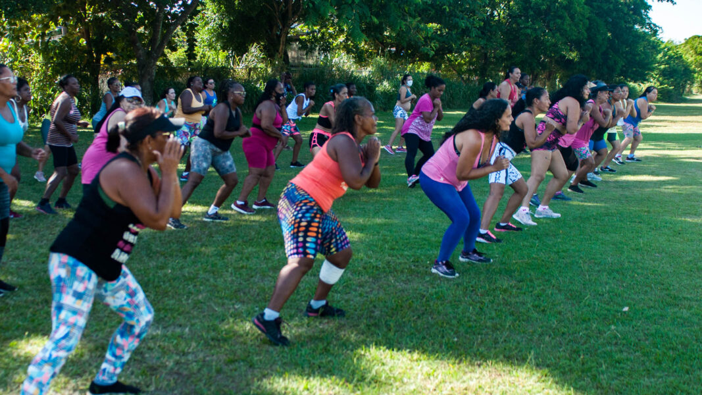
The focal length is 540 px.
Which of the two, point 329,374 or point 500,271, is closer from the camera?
point 329,374

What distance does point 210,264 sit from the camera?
5676 millimetres

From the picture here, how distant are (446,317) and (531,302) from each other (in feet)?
2.95

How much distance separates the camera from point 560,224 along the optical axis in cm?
789

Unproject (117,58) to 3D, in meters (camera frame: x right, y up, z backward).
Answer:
(-8.79, 5.24, -20.48)

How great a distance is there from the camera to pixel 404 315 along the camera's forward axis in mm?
4590

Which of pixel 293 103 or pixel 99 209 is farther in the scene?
pixel 293 103

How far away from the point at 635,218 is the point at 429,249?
3853 millimetres

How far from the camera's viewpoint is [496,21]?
41219 millimetres

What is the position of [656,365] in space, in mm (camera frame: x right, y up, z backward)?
(2145, -1176, -3822)

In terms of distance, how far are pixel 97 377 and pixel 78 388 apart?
0.28 meters

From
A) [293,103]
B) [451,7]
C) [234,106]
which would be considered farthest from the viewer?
[451,7]

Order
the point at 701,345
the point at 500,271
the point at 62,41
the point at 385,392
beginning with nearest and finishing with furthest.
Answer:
the point at 385,392 < the point at 701,345 < the point at 500,271 < the point at 62,41

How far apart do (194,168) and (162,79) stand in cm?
1677

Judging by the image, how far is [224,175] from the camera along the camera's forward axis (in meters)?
7.26

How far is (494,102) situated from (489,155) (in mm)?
579

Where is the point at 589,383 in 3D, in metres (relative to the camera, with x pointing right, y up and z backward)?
(1.56, -1.22, -3.56)

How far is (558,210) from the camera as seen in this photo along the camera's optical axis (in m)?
8.84

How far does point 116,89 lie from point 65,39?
38.0 feet

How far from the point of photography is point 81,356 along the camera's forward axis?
3.70 metres

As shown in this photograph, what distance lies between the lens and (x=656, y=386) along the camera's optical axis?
3.52 m

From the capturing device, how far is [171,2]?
1703 centimetres

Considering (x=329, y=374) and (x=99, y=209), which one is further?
(x=329, y=374)
